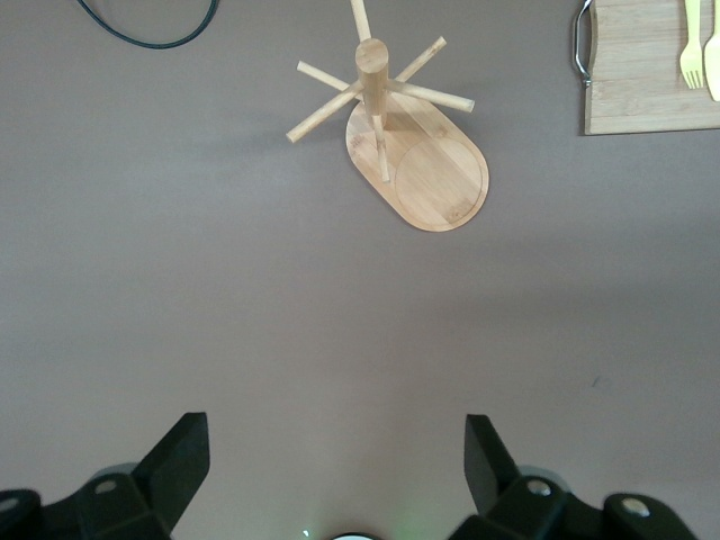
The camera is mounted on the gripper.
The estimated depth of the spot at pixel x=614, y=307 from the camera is 631 millimetres.
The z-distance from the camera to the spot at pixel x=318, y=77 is 446 millimetres.
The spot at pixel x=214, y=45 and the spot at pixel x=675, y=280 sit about 726 millimetres from each other.
